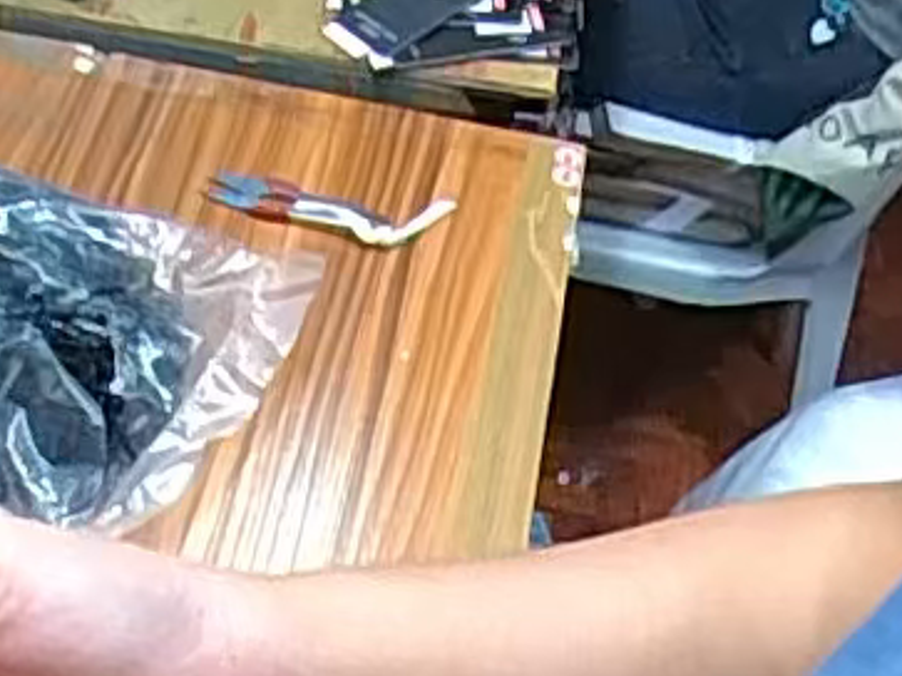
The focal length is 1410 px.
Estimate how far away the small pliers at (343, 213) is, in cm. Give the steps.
Edge pixels: (206, 190), (443, 219)
Actual span parallel to the image plane ≈ 12.6 cm
Apparent span = √((443 − 206)² + (219 − 190)²) = 239 px
Distance = focal length × actual span / apparent span = 1410 × 12.6 / 239 = 74.3 cm
